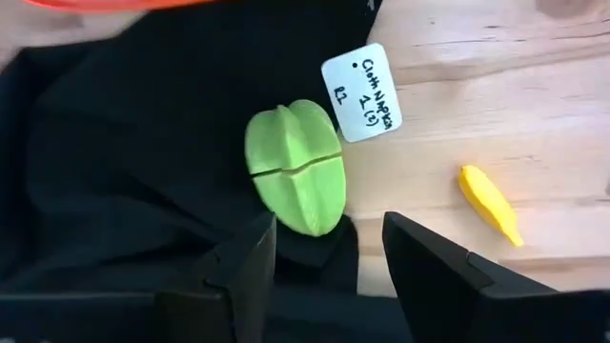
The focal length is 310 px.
What's the actual width across the yellow-green star fruit at pixel column 295, row 179?
A. 1 cm
B. 5 cm
C. 2 cm
D. 3 cm
-> B. 5 cm
Give an estimate of the overall length of the yellow-green star fruit at pixel column 295, row 179.
A. 11 cm
B. 8 cm
-> B. 8 cm
Tell me how far into the scene the yellow-green star fruit at pixel column 295, row 179 sits, measured from the camera.
A. 5 cm
B. 2 cm
C. 16 cm
D. 8 cm
-> C. 16 cm
What distance separates the white paper tag at pixel column 361, row 93 from the yellow-green star fruit at pixel column 295, row 179?
A. 6 cm
B. 14 cm
-> A. 6 cm
open gripper how much for the white paper tag at pixel column 361, row 93? Roughly is fine.
-> 4 cm.
Could you estimate how far the white paper tag at pixel column 361, row 93 is from the camera?
A. 18 cm
B. 44 cm
C. 28 cm
D. 11 cm
-> A. 18 cm
